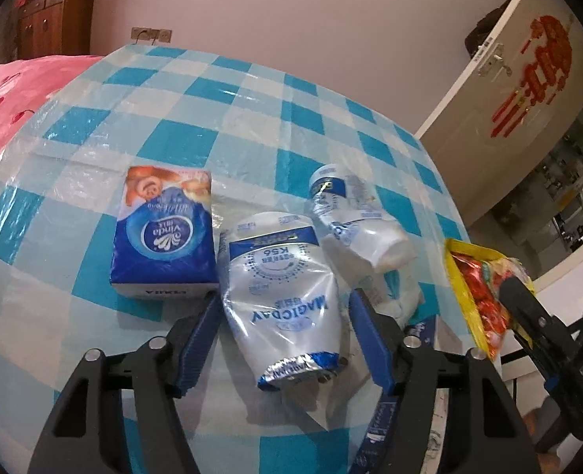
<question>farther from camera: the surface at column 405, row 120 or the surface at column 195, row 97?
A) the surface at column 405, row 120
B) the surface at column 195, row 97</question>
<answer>A</answer>
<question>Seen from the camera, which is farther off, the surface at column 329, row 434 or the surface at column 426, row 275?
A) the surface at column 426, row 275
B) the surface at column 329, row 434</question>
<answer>A</answer>
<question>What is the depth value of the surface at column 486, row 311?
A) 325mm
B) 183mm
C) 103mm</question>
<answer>C</answer>
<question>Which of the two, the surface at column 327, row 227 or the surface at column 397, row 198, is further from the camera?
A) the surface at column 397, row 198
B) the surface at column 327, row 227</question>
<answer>A</answer>
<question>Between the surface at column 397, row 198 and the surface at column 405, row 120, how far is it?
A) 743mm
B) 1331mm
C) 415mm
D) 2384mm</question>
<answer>B</answer>
